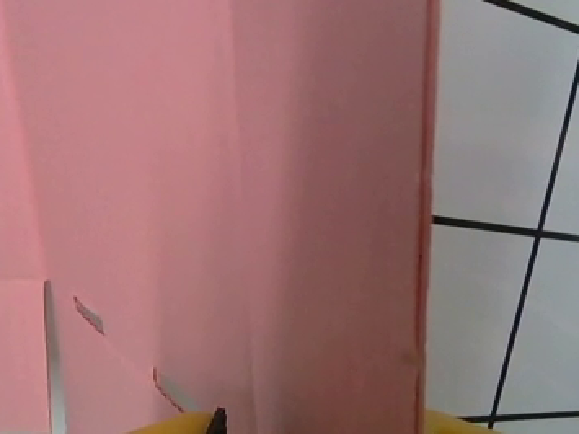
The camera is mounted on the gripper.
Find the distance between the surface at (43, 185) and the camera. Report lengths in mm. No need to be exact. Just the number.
174

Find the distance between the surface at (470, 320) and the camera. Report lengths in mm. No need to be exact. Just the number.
314

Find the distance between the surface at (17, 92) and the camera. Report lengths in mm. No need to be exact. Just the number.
175

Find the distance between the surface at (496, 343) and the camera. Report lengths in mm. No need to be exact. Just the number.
325

